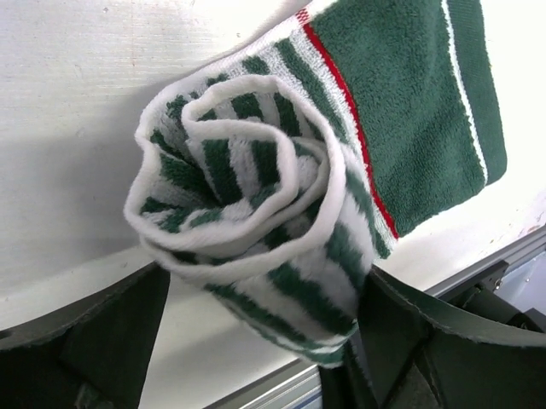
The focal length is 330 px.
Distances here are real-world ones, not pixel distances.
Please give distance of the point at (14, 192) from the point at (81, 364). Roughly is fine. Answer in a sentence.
Measured point to point, the point at (14, 192) and the point at (81, 364) are 77 mm apart.
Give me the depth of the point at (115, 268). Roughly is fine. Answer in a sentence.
The picture puts the point at (115, 268) at a depth of 158 mm.
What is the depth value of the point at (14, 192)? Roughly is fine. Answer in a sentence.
In this image, the depth of the point at (14, 192) is roughly 120 mm.
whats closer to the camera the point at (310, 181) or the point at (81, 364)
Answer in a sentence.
Measured from the camera, the closer of the point at (310, 181) and the point at (81, 364) is the point at (81, 364).
